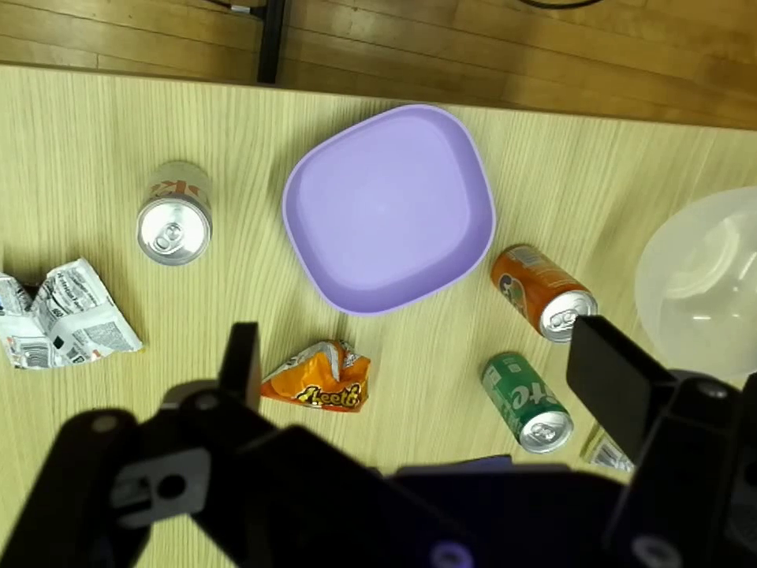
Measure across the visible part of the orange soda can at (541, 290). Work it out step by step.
Actual span ≈ 5.2 cm
Opposite edges: (520, 312), (562, 269)
Apparent span = sqrt((562 - 520)^2 + (312 - 269)^2) = 60 px
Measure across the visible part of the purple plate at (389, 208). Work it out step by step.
Actual span ≈ 18.5 cm
Opposite edges: (296, 254), (482, 168)
Apparent span = sqrt((482 - 296)^2 + (254 - 168)^2) = 205 px
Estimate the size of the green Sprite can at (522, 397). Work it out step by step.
Actual span ≈ 11.2 cm
Opposite edges: (493, 356), (557, 447)
Apparent span = sqrt((557 - 493)^2 + (447 - 356)^2) = 111 px
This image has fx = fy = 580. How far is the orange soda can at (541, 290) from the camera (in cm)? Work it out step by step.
Depth = focal length * actual span / apparent span = 580 * 5.2 / 60 = 50.3 cm
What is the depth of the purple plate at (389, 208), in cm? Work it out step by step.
Depth = focal length * actual span / apparent span = 580 * 18.5 / 205 = 52.3 cm
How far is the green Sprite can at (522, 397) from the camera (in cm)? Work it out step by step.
Depth = focal length * actual span / apparent span = 580 * 11.2 / 111 = 58.5 cm
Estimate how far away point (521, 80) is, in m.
1.300
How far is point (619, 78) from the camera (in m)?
1.326
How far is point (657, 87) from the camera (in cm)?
134.5
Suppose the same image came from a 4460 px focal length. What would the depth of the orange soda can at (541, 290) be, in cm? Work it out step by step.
Depth = focal length * actual span / apparent span = 4460 * 5.2 / 60 = 386.5 cm
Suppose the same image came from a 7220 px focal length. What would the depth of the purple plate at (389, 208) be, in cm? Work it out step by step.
Depth = focal length * actual span / apparent span = 7220 * 18.5 / 205 = 651.6 cm
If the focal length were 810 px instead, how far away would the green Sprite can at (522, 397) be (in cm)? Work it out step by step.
Depth = focal length * actual span / apparent span = 810 * 11.2 / 111 = 81.7 cm
